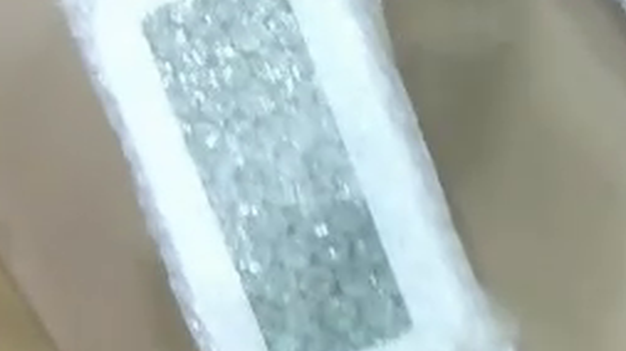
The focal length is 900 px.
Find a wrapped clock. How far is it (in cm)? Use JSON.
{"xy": [283, 201], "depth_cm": 24.4}
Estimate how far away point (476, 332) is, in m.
0.250
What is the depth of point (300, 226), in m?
0.244
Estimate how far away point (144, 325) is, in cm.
30.7
